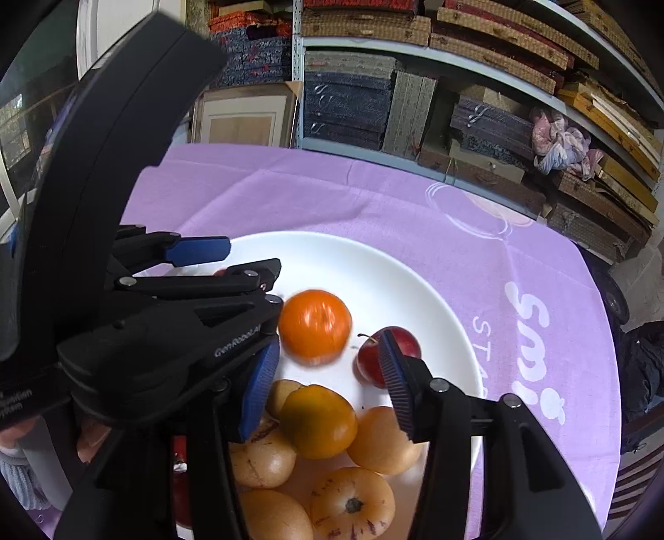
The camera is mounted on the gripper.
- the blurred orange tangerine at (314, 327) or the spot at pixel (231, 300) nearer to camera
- the spot at pixel (231, 300)
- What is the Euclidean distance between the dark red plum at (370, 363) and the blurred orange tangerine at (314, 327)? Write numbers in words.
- four centimetres
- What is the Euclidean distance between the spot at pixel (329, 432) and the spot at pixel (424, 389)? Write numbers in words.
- five centimetres
